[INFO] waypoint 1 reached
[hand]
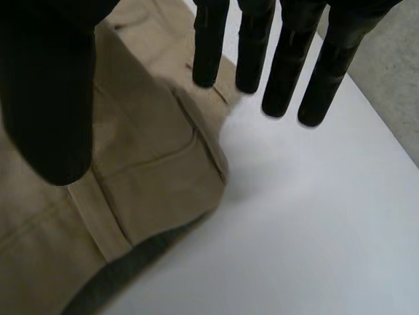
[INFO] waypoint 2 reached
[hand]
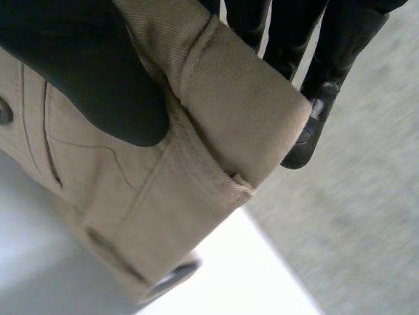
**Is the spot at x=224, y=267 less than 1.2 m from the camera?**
yes

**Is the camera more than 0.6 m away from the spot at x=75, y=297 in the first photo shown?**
no

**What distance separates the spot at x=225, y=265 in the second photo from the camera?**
0.510 m

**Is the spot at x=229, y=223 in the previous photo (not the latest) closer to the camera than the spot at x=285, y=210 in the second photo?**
yes

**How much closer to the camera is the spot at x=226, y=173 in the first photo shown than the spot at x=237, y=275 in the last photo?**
0.179 m

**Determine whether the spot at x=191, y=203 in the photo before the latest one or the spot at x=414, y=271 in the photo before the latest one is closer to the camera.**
the spot at x=191, y=203 in the photo before the latest one

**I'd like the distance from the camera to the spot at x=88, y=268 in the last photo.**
0.362 m

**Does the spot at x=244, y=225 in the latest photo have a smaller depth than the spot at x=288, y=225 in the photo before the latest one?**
no

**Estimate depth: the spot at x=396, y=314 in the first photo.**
0.331 m

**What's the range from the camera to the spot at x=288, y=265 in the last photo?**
0.649 m

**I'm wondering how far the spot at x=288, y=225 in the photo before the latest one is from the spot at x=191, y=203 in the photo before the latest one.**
0.124 m

